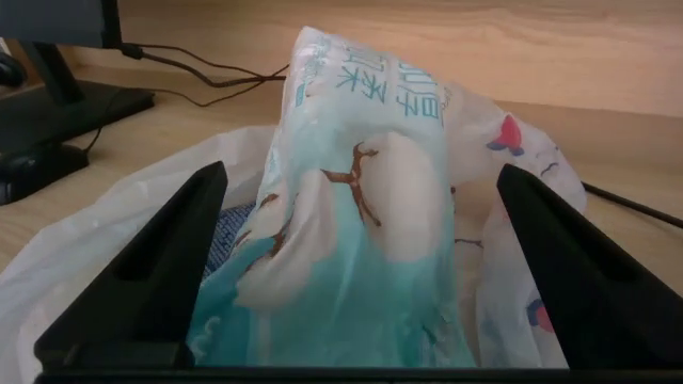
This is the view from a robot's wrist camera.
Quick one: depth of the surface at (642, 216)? Close to 29.7 centimeters.
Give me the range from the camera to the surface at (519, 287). Maybe 16.4 centimeters.
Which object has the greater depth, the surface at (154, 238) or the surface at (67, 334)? The surface at (154, 238) is more distant.
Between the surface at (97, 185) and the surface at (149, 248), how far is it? They're about 34.1 centimeters apart.
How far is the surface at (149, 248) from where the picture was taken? I'd estimate 8.5 centimeters.
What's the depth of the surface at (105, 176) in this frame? 37.2 centimeters.
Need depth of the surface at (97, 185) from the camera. Maybe 35.8 centimeters.
